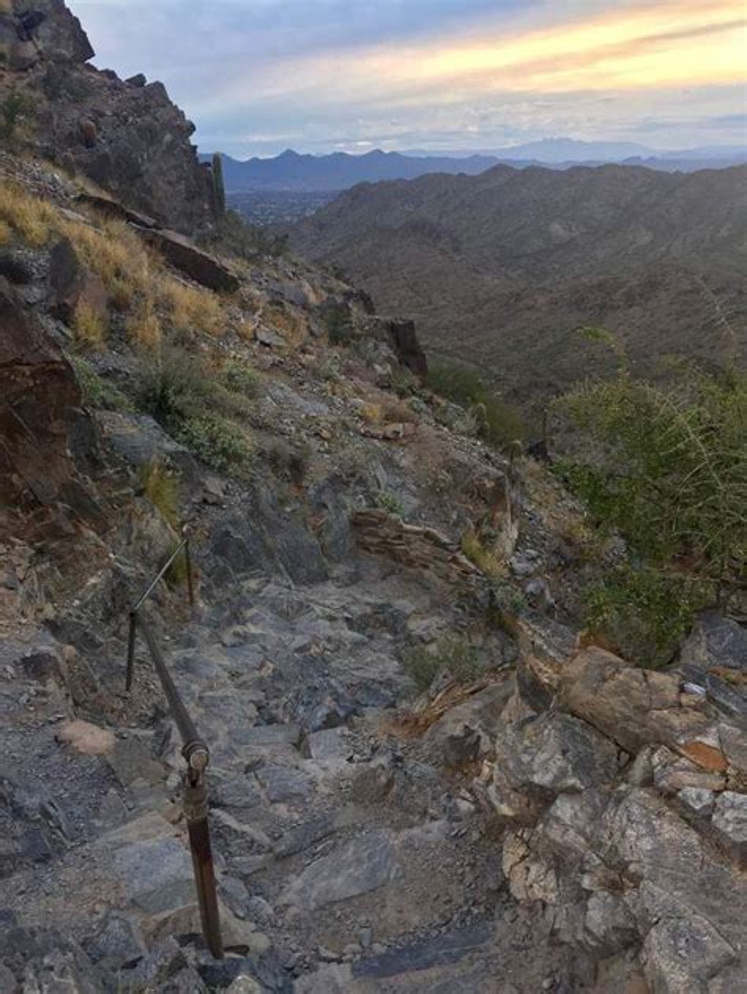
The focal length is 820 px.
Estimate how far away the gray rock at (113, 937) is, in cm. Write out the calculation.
Endpoints: (98, 922), (138, 961)
Physical size: about 22.3 cm
Size in pixels = sqrt((138 - 98)^2 + (961 - 922)^2) = 56 px
Depth = focal length * physical size / size in pixels = 820 * 22.3 / 56 = 326.5 cm
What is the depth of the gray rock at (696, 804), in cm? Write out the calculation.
Endpoints: (677, 797), (716, 797)
Physical size: about 16.0 cm
Size in pixels = 716 - 677 = 39 px
Depth = focal length * physical size / size in pixels = 820 * 16.0 / 39 = 336.4 cm
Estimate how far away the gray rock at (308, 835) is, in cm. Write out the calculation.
Endpoints: (272, 853), (335, 813)
Physical size: about 41.1 cm
Size in pixels = sqrt((335 - 272)^2 + (853 - 813)^2) = 75 px
Depth = focal length * physical size / size in pixels = 820 * 41.1 / 75 = 449.4 cm
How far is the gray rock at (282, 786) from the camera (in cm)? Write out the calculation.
Endpoints: (260, 785), (313, 781)
Physical size: about 33.3 cm
Size in pixels = sqrt((313 - 260)^2 + (785 - 781)^2) = 53 px
Depth = focal length * physical size / size in pixels = 820 * 33.3 / 53 = 515.2 cm
